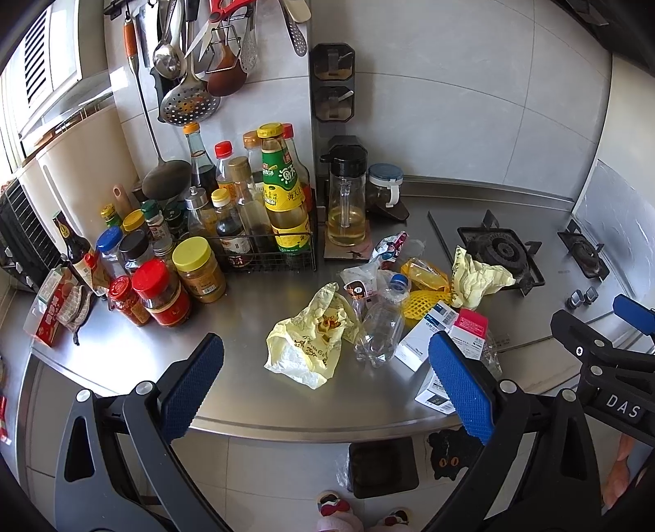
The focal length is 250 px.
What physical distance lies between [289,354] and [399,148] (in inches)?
21.29

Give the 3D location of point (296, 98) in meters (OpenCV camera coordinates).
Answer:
(-0.057, -0.298, 0.383)

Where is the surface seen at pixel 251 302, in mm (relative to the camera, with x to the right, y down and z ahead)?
(-134, 68, 429)

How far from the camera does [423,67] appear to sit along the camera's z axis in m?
0.415

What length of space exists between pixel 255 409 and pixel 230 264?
0.275 metres

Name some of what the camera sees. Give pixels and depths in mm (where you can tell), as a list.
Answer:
- crumpled yellow plastic bag (310,339): 313 mm
- clear crushed plastic bottle (380,323)

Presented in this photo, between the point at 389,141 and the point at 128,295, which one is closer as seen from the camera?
the point at 128,295

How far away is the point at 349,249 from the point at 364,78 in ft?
1.281

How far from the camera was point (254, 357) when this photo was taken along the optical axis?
14.08 inches

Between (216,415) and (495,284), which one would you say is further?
(495,284)

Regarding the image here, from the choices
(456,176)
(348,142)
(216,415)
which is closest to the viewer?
(216,415)

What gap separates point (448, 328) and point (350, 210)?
266mm

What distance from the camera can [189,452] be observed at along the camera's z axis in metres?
0.784

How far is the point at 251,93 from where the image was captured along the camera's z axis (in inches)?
14.48

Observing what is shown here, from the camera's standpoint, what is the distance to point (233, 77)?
0.306m

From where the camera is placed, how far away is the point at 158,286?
32.3 centimetres

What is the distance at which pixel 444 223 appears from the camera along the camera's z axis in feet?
1.829

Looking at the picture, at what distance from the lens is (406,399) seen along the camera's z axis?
0.306 meters
